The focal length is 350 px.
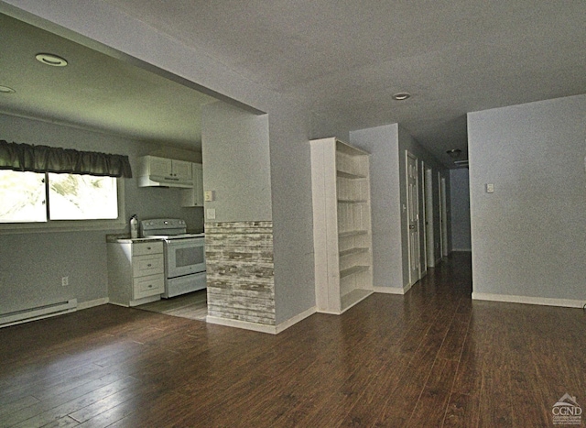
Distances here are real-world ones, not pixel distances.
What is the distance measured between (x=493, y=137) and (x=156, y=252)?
4645 millimetres

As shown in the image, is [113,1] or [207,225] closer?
[113,1]

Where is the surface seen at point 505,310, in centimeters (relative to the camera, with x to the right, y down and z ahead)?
(234, 106, 384)

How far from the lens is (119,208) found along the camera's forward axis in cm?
512

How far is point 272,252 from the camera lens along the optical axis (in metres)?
3.36

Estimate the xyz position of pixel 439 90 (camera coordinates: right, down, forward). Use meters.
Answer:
(1.48, -1.25, 3.52)

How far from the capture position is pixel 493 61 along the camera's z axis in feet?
9.50

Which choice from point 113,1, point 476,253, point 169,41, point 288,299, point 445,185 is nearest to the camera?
point 113,1

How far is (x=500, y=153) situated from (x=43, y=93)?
504 centimetres

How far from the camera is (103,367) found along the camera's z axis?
2.77m

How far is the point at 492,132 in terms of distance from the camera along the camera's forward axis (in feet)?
14.0

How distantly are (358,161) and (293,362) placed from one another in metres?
3.06

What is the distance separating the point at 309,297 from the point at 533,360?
210cm

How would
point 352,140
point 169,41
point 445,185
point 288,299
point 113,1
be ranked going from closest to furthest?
1. point 113,1
2. point 169,41
3. point 288,299
4. point 352,140
5. point 445,185

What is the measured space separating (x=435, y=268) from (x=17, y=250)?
671cm

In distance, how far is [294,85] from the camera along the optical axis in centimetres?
335

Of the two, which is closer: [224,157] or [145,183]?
[224,157]

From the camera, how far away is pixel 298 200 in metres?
3.79

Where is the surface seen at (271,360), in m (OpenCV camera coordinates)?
(-0.17, 1.15, 2.73)

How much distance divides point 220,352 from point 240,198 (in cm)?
146

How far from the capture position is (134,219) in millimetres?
5184

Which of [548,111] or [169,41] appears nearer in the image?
[169,41]

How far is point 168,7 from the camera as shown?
205 centimetres
